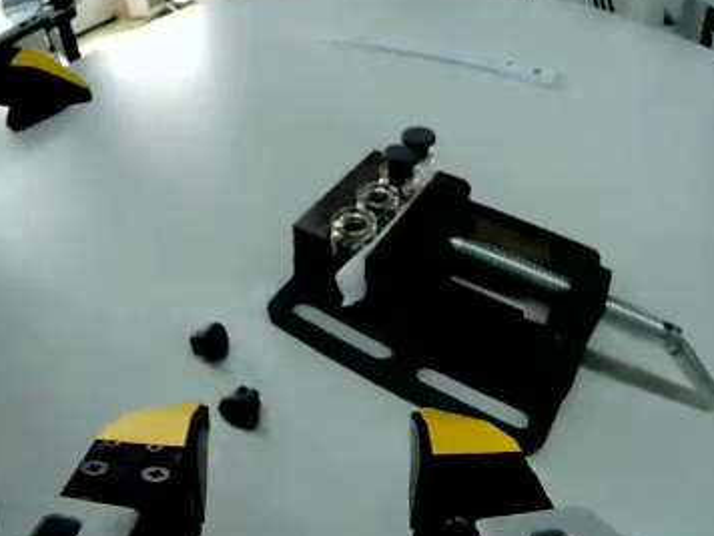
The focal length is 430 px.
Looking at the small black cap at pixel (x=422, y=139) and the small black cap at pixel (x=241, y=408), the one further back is the small black cap at pixel (x=422, y=139).
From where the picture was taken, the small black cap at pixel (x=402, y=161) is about eight inches away.
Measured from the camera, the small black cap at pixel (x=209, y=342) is eight inches away.
